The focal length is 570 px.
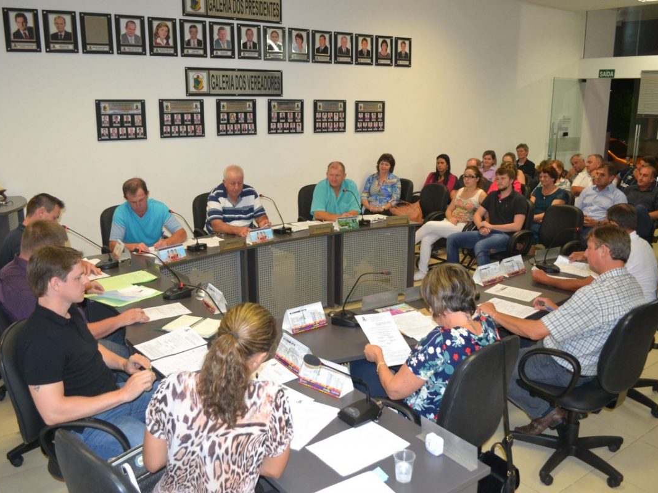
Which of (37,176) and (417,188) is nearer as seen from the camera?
(37,176)

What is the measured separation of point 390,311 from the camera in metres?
2.98

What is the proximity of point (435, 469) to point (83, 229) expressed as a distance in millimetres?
4612

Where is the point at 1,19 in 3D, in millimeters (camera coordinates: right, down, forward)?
(-2670, -1853, 4705)

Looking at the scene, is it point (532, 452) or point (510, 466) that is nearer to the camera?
point (510, 466)

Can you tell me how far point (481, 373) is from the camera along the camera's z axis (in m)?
2.04

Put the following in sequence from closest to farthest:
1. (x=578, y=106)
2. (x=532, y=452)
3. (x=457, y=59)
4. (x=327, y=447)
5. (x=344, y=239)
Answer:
(x=327, y=447) < (x=532, y=452) < (x=344, y=239) < (x=457, y=59) < (x=578, y=106)

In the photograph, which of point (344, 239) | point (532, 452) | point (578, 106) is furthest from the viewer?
point (578, 106)

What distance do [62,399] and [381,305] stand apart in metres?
1.63

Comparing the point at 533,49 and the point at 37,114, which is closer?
the point at 37,114

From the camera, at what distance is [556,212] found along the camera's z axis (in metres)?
5.21

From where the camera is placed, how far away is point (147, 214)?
14.2ft

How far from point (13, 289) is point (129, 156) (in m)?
2.96

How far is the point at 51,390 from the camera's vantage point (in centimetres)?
201

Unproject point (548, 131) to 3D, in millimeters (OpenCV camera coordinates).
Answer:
(3634, -1904, 9479)

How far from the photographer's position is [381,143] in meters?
7.34

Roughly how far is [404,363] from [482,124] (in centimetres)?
701

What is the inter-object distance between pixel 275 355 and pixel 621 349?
154 cm

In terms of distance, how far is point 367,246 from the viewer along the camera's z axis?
515 centimetres

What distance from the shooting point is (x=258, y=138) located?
6.28 metres

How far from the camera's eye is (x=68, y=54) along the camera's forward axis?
16.5ft

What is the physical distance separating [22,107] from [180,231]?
1.88 meters

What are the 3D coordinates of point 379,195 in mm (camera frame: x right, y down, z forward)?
(567, -577, 6433)
